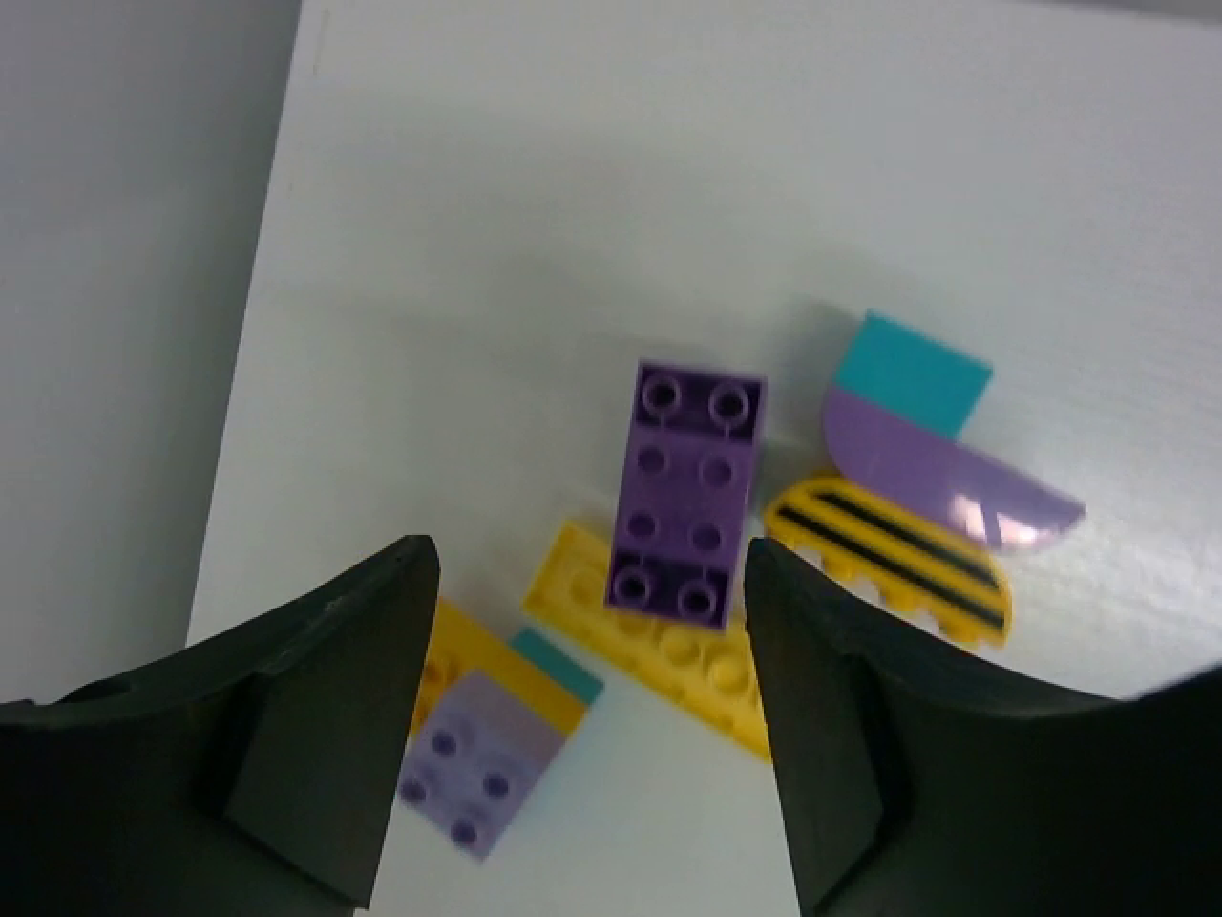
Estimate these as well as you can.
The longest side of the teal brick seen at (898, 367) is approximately 3.0 cm.
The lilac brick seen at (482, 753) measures 3.0 cm across.
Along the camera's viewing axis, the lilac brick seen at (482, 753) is 17.8 cm out.
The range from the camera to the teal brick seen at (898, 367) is 17.3 cm.
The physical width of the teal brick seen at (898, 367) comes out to 1.9 cm.
